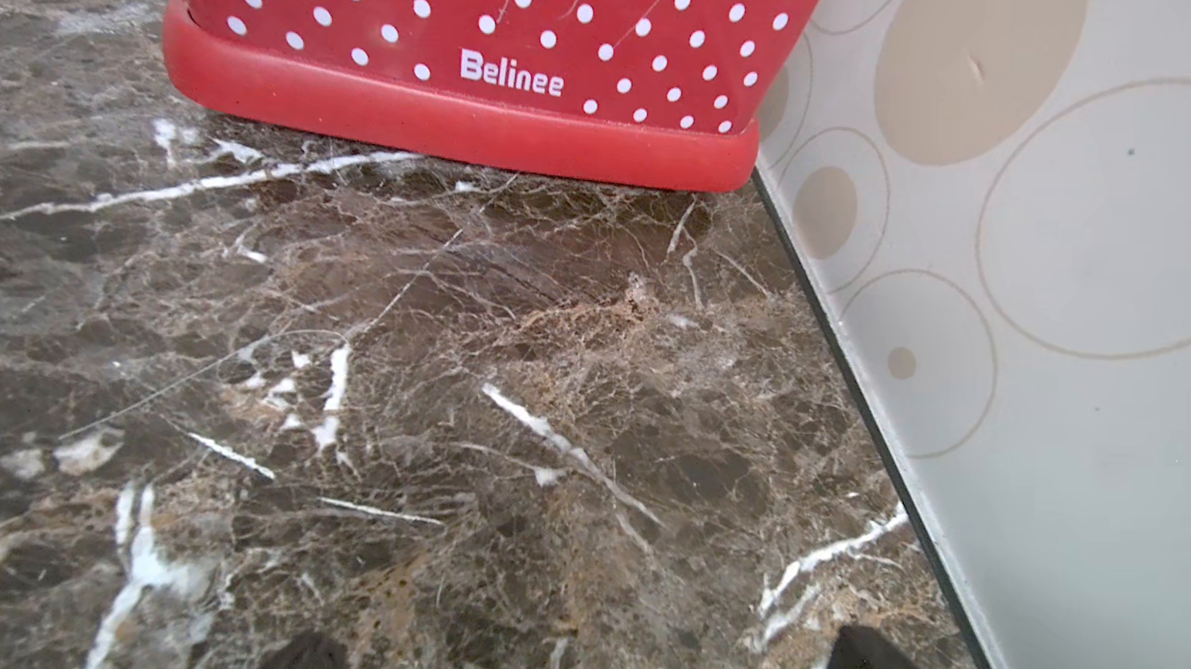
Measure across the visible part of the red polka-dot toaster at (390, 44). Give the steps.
Real span ≈ 25.9 cm
Edges: (164, 44), (793, 44)
Apparent span = 793 − 164 = 629 px
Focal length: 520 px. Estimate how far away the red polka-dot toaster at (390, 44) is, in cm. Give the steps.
Depth = focal length × real span ÷ apparent span = 520 × 25.9 ÷ 629 = 21.4 cm
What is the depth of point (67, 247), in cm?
18.8
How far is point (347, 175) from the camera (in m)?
0.238
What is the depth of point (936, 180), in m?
0.286
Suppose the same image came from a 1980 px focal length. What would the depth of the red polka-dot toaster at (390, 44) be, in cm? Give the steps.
Depth = focal length × real span ÷ apparent span = 1980 × 25.9 ÷ 629 = 81.5 cm
